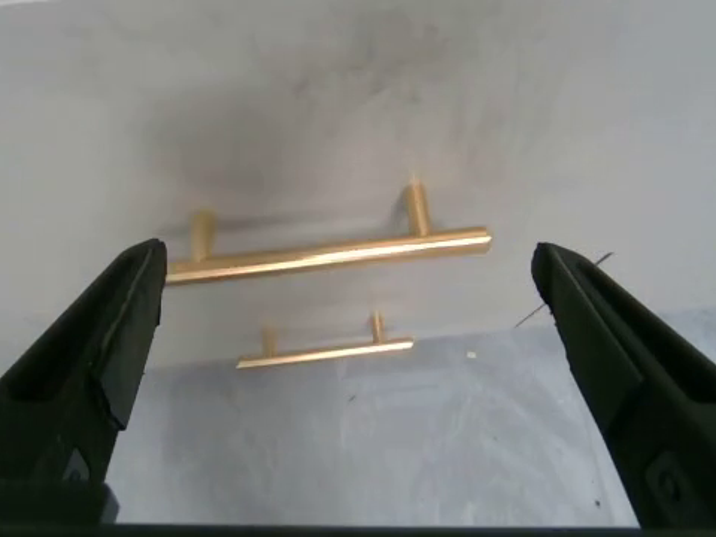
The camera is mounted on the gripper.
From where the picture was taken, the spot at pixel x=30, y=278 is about 30.1 cm away.
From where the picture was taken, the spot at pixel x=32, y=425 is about 7.0 cm away.
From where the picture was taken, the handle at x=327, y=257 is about 25.9 cm away.
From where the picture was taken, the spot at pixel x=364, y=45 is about 18.5 cm away.
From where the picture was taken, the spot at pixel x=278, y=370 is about 64.4 cm away.
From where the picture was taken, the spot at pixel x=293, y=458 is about 61.4 cm away.
